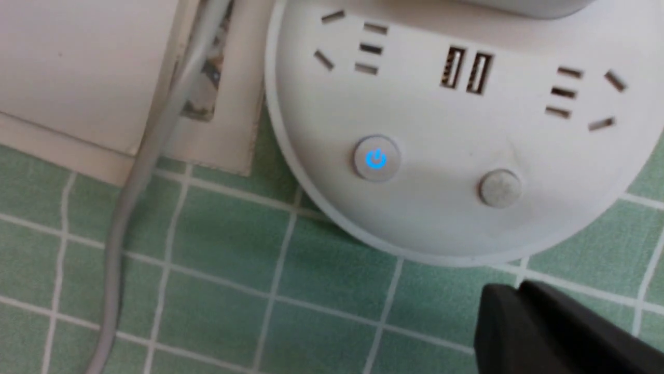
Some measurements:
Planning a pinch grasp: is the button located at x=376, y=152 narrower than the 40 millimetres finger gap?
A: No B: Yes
B

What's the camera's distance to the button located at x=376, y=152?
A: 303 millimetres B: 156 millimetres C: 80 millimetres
B

